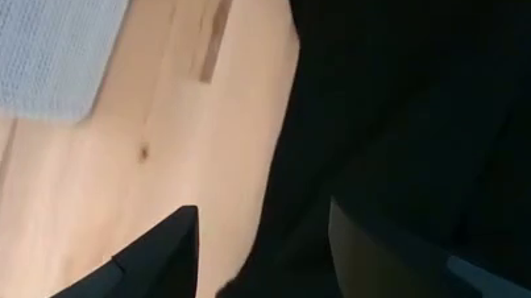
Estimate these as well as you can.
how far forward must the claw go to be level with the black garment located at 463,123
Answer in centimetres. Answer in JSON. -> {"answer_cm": 13.3}
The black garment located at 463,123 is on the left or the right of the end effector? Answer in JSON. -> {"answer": "right"}
